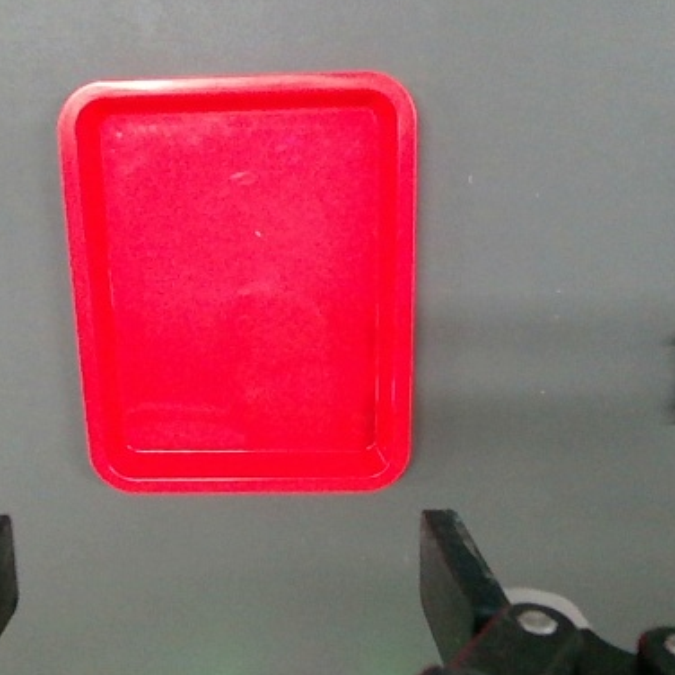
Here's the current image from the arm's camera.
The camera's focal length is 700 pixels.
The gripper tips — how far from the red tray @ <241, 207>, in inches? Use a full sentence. The gap between the jaw tips and the red tray @ <241, 207> is about 16.1 in.
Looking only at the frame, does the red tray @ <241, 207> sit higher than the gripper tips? Yes.
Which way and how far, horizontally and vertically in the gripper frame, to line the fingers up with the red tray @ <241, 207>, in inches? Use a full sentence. To line the gripper up with the red tray @ <241, 207> in its own frame, it should move 0.3 in left and 3.8 in up.
